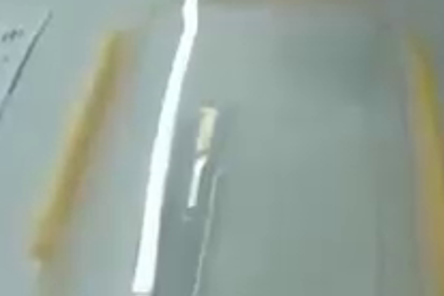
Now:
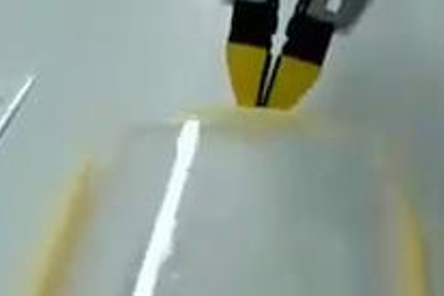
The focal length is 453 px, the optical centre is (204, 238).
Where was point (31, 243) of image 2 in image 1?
[63, 149]
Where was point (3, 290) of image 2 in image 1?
[40, 194]
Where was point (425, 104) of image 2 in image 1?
out of view
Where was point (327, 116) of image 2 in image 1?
[334, 6]
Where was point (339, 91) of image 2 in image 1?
out of view
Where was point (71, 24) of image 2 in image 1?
out of view
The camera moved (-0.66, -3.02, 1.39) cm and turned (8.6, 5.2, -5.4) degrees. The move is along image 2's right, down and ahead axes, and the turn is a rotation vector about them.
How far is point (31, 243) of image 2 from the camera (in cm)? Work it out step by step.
Match in image 1: (63, 149)
Lens distortion: too large to triangulate
Depth by eye ≈ 27.6 cm
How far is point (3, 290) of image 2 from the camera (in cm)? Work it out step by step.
Match in image 1: (40, 194)
Lens distortion: too large to triangulate
Depth by eye ≈ 25.8 cm
